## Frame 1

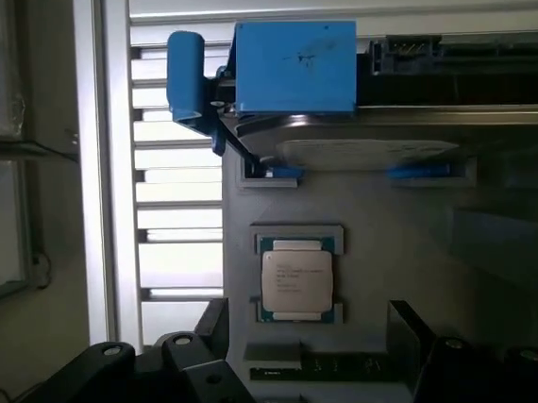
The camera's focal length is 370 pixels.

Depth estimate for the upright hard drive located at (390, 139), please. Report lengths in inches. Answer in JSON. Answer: {"value_in": 4.3}
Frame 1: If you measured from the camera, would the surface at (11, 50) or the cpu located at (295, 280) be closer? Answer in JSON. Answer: {"value": "cpu located at (295, 280)"}
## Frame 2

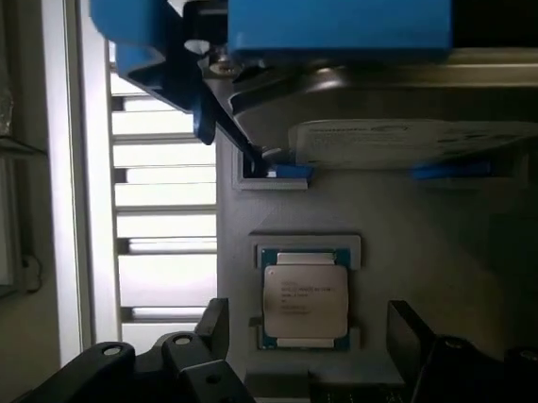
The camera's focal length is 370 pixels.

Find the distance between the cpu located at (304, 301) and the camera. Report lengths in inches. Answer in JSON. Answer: {"value_in": 7.3}
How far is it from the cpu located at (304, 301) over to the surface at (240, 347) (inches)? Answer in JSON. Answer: {"value_in": 1.8}
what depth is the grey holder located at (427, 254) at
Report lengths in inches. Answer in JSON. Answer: {"value_in": 7.6}
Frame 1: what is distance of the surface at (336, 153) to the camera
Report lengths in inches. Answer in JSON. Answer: {"value_in": 5.8}
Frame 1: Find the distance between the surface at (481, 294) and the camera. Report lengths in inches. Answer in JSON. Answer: {"value_in": 8.9}
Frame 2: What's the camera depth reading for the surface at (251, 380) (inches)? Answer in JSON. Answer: {"value_in": 7.7}
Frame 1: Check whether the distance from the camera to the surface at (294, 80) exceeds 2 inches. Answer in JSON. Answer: {"value": true}
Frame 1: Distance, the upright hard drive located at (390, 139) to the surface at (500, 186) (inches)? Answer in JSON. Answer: {"value_in": 6.2}
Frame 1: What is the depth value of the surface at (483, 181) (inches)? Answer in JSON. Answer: {"value_in": 8.8}
